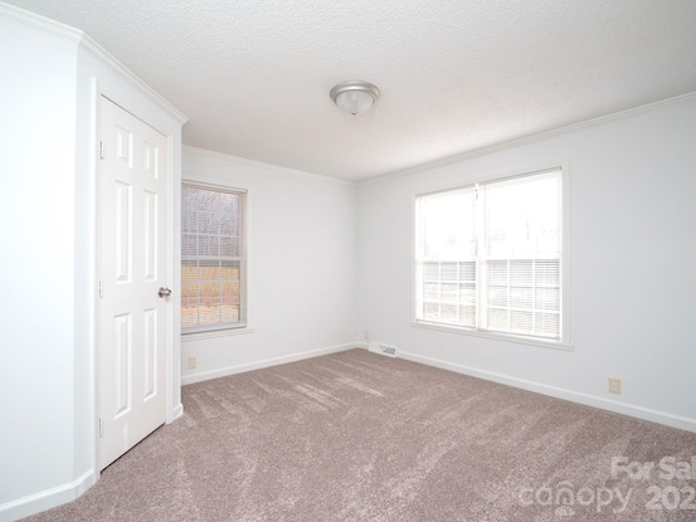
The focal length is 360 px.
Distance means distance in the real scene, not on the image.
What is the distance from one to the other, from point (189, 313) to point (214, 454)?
1.90 m

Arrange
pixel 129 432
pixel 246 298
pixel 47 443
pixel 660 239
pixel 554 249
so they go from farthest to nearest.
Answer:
pixel 246 298 → pixel 554 249 → pixel 660 239 → pixel 129 432 → pixel 47 443

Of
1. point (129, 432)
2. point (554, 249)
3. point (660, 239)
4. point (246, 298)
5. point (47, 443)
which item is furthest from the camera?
point (246, 298)

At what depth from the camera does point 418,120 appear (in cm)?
308

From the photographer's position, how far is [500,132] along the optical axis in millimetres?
3421

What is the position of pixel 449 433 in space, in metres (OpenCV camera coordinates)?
(0.73, 1.24, 2.62)

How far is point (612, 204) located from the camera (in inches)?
121

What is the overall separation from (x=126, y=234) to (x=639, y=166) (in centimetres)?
384

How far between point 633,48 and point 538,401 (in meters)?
2.70

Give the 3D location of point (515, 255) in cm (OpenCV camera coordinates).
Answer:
(170, -5, 373)

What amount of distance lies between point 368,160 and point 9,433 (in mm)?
3723

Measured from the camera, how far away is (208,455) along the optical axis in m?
2.27

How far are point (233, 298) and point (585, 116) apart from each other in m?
3.88

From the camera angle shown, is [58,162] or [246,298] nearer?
[58,162]

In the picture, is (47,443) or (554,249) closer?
(47,443)

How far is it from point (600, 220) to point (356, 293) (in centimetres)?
316

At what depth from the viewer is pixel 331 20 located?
1848 millimetres

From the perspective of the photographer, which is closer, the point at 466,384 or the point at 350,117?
the point at 350,117

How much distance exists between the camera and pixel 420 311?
4622 millimetres

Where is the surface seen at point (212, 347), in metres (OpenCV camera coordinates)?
(-1.48, 0.94, 3.88)

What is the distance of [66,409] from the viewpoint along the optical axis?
183 cm

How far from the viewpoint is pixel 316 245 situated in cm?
493

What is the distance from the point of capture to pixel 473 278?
411 cm
